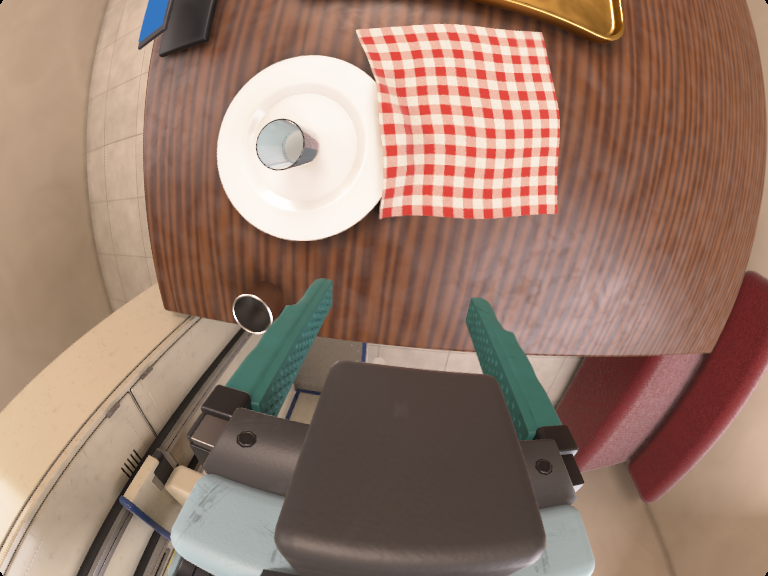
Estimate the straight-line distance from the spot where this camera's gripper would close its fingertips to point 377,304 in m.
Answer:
0.27

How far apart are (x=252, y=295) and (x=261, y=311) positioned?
82 millimetres

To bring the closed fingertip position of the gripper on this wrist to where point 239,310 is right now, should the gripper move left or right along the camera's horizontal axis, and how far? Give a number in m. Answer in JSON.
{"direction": "left", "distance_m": 0.234}

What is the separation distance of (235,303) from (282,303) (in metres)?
0.08

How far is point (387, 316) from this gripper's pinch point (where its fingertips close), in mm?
283

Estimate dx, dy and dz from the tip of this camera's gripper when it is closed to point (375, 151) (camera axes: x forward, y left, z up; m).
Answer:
(0.165, 0.021, 0.179)

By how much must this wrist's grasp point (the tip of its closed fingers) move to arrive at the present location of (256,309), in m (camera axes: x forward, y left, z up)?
(0.280, 0.223, -0.028)

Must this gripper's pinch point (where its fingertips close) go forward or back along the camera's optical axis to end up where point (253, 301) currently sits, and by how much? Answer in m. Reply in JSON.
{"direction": "forward", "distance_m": 0.278}

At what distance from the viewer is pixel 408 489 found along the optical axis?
0.03 meters

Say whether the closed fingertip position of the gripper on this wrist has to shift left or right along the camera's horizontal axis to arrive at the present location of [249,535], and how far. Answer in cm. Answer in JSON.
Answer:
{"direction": "left", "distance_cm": 3.3}

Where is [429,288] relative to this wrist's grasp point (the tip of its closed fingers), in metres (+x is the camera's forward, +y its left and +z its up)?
(0.256, -0.058, 0.007)

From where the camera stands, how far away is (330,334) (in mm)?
469

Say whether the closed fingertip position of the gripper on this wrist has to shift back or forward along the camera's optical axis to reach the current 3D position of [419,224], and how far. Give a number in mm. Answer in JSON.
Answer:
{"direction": "forward", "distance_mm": 217}

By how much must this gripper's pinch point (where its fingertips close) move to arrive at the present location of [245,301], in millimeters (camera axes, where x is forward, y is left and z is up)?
(257, 232, -14)

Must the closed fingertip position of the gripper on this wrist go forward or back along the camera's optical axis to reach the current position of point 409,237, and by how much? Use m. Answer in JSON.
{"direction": "forward", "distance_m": 0.226}

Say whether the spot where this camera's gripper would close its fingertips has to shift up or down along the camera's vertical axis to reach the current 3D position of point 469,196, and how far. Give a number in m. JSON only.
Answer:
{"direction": "up", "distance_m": 0.131}

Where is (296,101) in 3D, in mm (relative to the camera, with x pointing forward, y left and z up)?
(317, 117, 249)

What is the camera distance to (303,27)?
10.69 inches

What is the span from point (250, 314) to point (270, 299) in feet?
0.21

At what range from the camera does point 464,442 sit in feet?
0.11
